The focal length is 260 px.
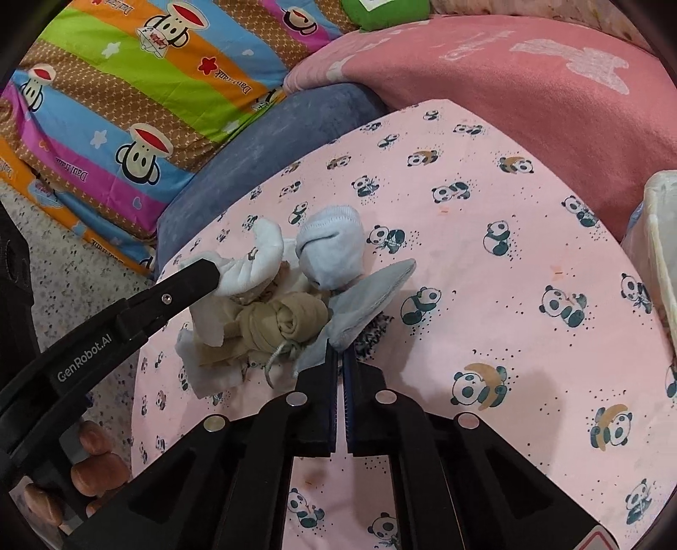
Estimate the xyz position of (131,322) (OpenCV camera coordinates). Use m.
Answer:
(-0.078, 0.014, 0.075)

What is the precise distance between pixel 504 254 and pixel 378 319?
105 millimetres

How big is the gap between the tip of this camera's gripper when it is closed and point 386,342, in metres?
0.055

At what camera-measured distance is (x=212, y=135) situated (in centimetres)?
70.6

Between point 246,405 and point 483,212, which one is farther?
point 246,405

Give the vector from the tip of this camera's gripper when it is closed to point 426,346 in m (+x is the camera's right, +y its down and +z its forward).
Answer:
(0.054, 0.003, 0.031)

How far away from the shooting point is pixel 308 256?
0.191 meters

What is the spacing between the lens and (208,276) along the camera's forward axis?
0.130 metres

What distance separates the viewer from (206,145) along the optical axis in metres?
0.714

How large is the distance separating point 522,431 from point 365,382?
4.16 inches

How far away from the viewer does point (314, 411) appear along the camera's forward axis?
7.8 centimetres

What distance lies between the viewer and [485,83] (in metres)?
0.260

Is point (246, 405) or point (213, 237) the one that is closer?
point (246, 405)

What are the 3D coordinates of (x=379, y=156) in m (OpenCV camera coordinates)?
(0.047, -0.152, 0.283)

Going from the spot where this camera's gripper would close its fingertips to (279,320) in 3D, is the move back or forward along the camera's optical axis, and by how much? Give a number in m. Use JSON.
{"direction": "forward", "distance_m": 0.033}

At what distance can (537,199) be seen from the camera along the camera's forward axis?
162 millimetres

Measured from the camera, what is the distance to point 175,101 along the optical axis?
546 mm

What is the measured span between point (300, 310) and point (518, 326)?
0.450 feet

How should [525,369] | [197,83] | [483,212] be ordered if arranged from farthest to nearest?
[197,83]
[483,212]
[525,369]

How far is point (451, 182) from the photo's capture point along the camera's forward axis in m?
0.214

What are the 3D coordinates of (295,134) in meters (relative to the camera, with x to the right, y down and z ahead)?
(-0.104, -0.354, 0.539)

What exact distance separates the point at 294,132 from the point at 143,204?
0.575m

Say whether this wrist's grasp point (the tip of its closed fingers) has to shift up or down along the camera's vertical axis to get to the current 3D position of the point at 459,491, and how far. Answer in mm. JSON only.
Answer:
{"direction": "down", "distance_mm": 22}

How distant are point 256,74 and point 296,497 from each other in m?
1.054

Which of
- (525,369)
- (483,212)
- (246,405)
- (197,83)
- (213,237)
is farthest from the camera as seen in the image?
(197,83)

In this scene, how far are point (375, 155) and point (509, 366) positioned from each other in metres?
0.267
